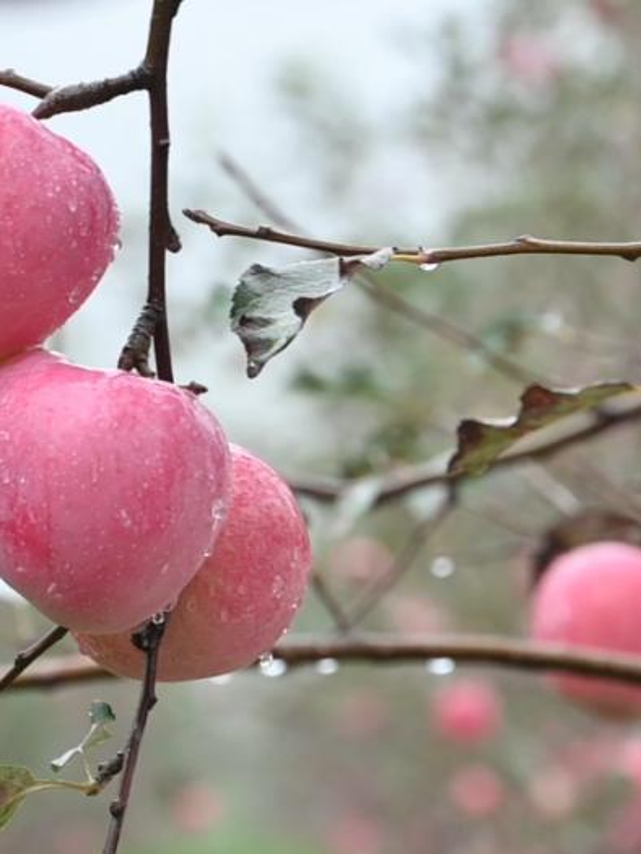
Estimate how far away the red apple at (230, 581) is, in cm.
122.3
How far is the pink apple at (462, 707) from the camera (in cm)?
610.7
